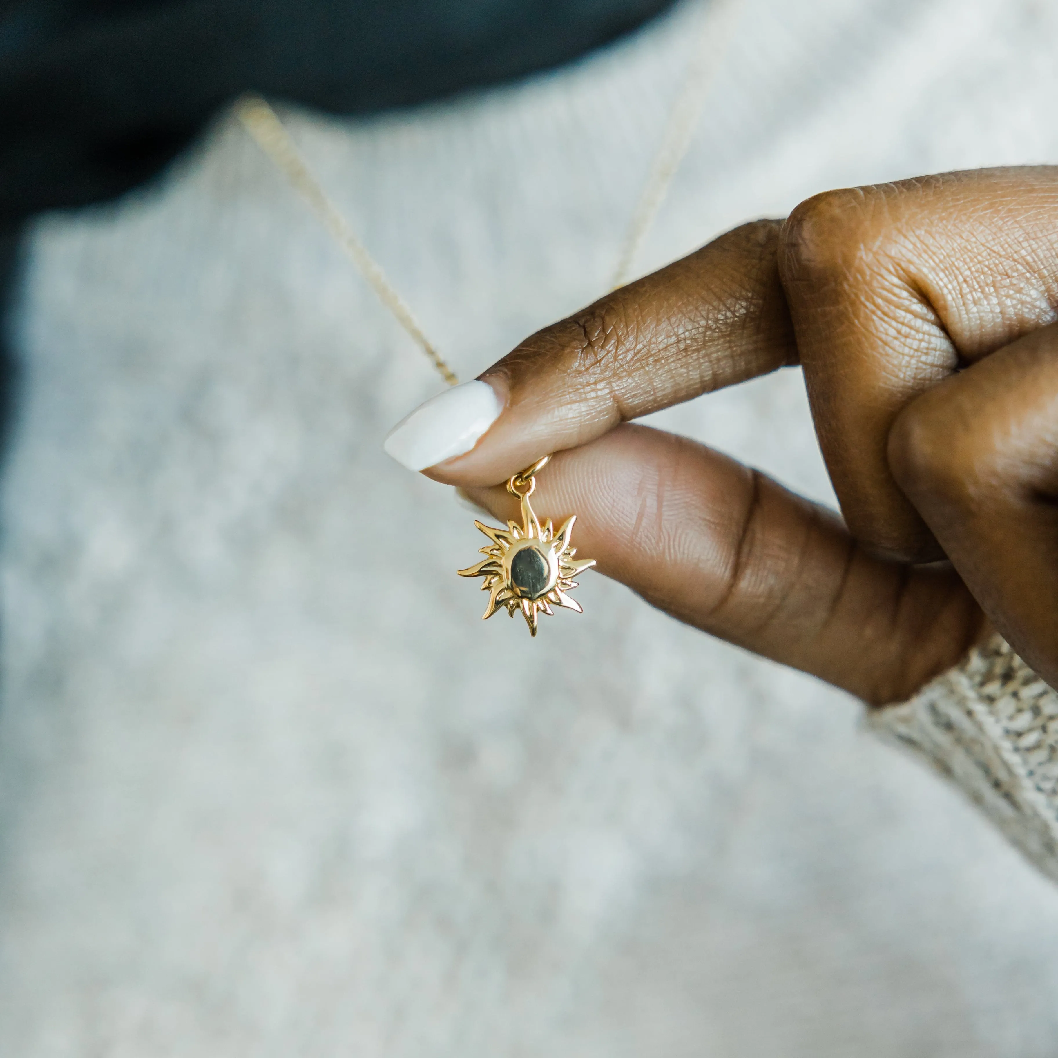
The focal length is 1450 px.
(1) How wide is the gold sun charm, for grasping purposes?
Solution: 17 millimeters
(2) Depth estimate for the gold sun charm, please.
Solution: 179 millimeters
